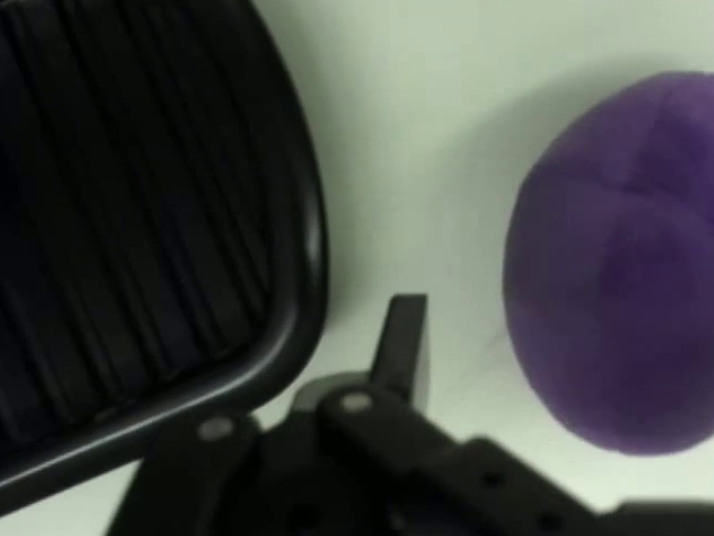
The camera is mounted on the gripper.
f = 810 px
**Question:** The surface at [639, 443] to the surface at [570, 480], how far (inches)?
**Answer:** 2.6 in

**Question:** How do the surface at [118, 296] and the surface at [236, 36] compare, which is closer to the camera?
**Answer:** the surface at [236, 36]

**Question:** Which is closer to the camera if you compare the surface at [683, 167] and the surface at [487, 171]?
**Answer:** the surface at [683, 167]

